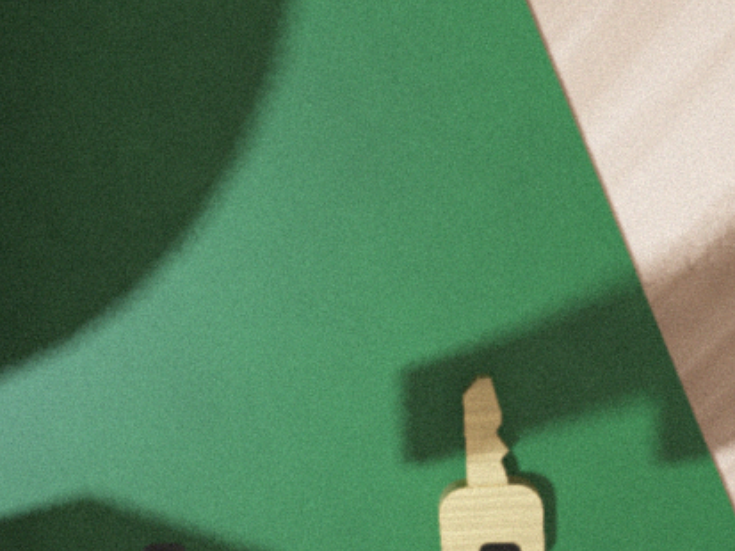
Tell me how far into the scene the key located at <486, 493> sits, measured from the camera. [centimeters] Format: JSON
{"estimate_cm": 14.8}

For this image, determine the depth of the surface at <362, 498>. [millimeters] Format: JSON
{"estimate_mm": 153}

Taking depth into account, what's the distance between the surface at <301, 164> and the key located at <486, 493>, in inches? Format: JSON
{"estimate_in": 2.7}

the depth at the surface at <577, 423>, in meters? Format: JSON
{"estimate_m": 0.148}

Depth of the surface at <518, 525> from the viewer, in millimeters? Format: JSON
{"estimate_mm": 150}

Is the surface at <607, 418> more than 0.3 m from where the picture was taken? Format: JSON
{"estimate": false}

